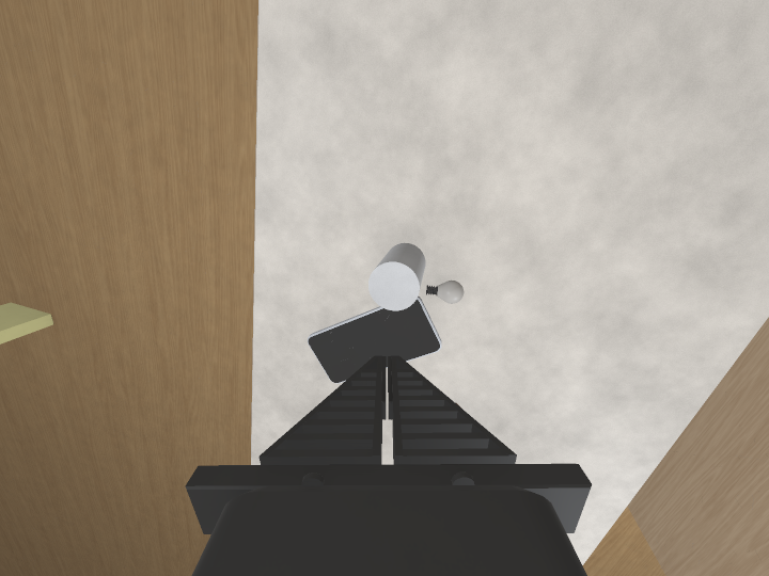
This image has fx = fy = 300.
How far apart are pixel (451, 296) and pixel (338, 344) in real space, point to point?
15.8 centimetres
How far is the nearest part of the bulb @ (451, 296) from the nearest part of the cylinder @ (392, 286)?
1.0 centimetres
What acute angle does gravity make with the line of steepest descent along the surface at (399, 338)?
90°
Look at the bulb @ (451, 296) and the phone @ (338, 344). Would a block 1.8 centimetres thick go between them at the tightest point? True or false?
False
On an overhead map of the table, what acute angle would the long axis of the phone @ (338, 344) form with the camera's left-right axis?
27°
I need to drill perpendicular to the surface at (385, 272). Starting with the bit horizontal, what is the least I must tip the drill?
90°
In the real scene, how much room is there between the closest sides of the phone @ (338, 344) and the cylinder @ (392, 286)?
1.5 centimetres
